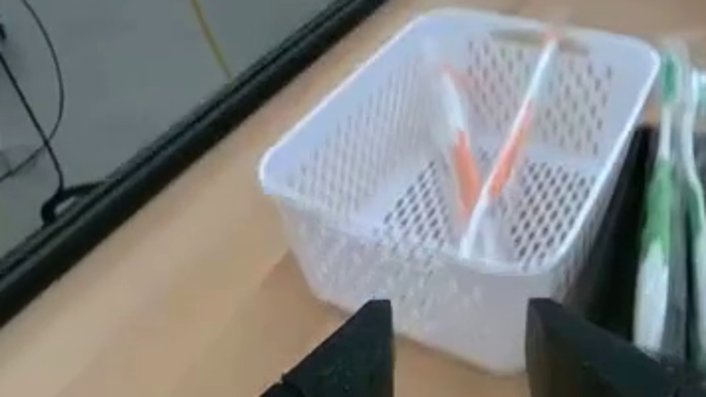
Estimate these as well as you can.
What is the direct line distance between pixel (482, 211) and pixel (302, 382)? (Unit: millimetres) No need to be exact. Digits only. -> 249
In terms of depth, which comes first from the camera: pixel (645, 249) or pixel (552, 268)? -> pixel (552, 268)
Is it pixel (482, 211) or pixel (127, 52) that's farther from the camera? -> pixel (127, 52)
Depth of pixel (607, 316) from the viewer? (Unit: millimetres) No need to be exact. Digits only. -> 293
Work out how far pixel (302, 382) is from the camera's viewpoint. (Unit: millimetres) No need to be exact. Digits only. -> 75
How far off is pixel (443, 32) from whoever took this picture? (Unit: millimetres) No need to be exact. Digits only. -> 401
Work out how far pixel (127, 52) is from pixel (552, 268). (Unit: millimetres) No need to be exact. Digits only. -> 2571
